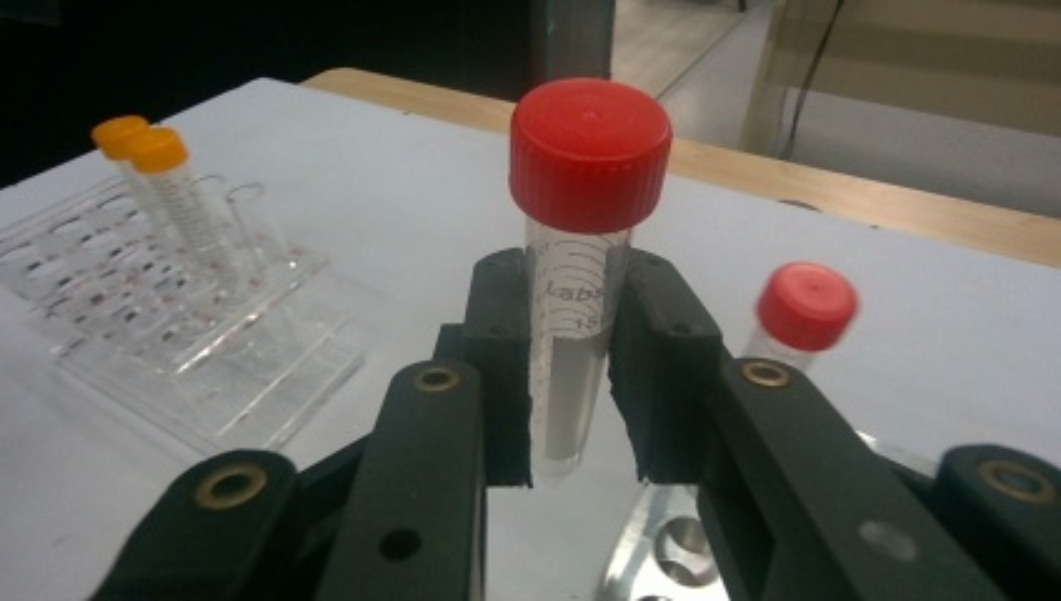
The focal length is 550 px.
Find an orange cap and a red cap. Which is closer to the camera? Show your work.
Orange cap: pixel (156, 146), depth ≈ 21.8 cm
Red cap: pixel (591, 126), depth ≈ 6.2 cm
Comparison: 6.2 < 21.8
Closer: red cap
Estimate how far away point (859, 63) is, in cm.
127.7
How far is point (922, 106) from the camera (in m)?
1.276
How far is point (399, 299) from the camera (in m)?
0.326
